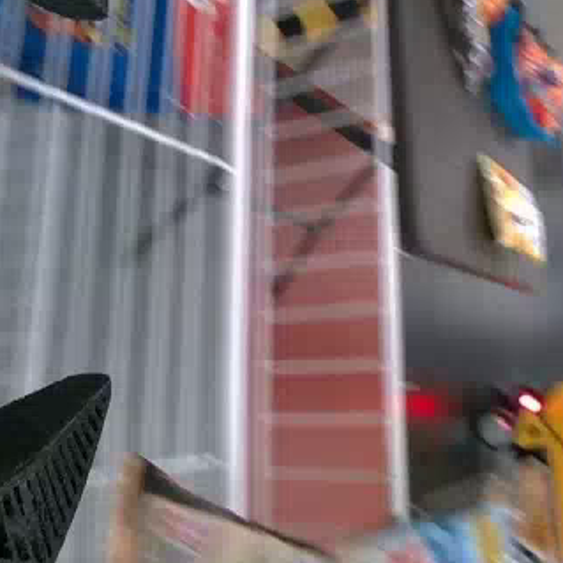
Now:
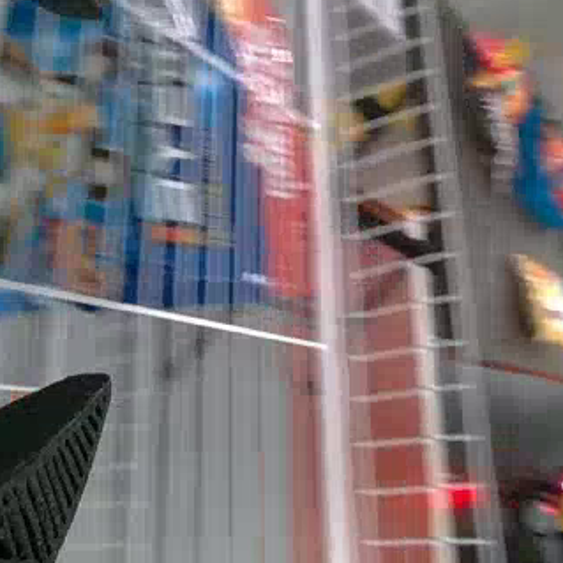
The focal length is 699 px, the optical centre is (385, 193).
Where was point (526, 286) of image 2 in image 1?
[491, 187]
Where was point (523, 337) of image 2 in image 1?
[484, 239]
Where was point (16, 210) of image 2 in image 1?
out of view
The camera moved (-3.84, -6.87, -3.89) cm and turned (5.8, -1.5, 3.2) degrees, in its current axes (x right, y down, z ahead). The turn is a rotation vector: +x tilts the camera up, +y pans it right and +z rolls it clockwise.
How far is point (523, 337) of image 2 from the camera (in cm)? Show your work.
Match in image 1: (484, 239)
Lens distortion: small
Without the rotation = (484, 239) rotated by (-5.8, 1.5, -3.2) degrees = (508, 305)
Shift in y = 305 - 337 = -32 px
Pixels from centre = 305 - 193 = 112 px
Depth = (focal length · move down - pixels from centre · move ahead) / shift = (699 · (-6.87) - 112 · (-3.89)) / (-32) = (-4802.13 - (-435.68)) / (-32) = -4366.45 / (-32) = 136.5 cm
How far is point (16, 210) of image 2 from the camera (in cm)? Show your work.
Match in image 1: out of view, so can't triangulate
Depth by eye ≈ 43.1 cm
